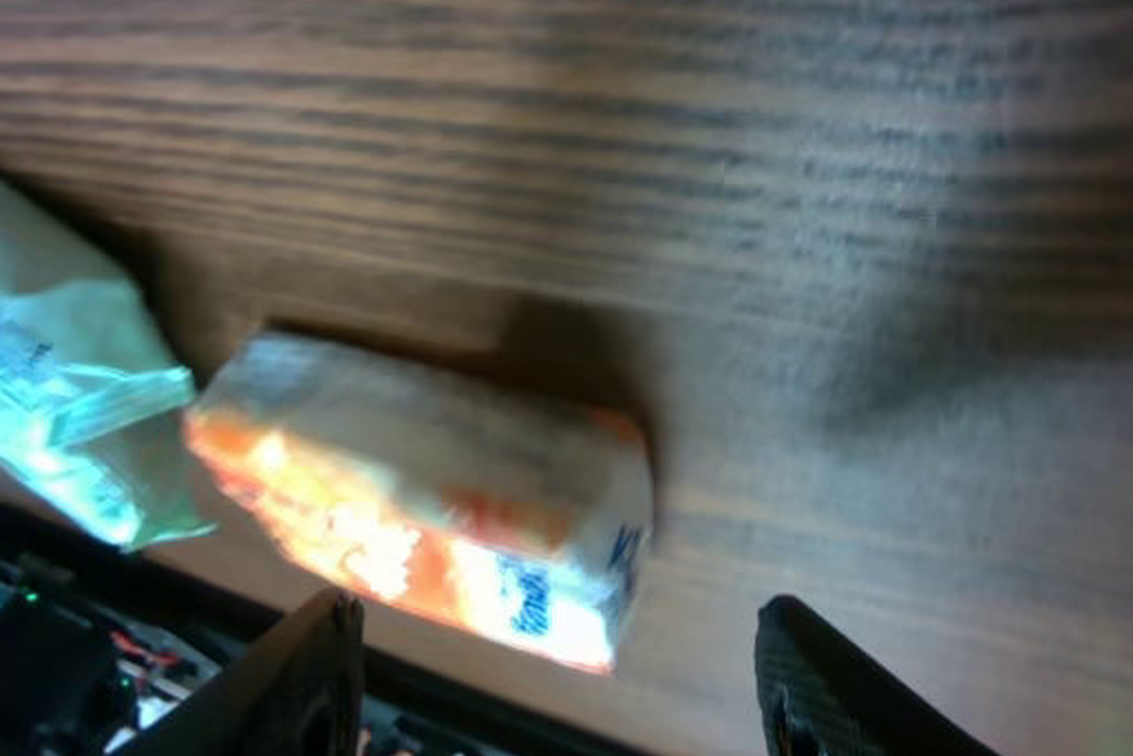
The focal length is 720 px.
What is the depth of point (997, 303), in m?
0.071
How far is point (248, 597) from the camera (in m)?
0.357
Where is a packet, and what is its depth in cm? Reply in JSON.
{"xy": [447, 491], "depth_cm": 10.2}
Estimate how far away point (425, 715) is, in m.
0.304
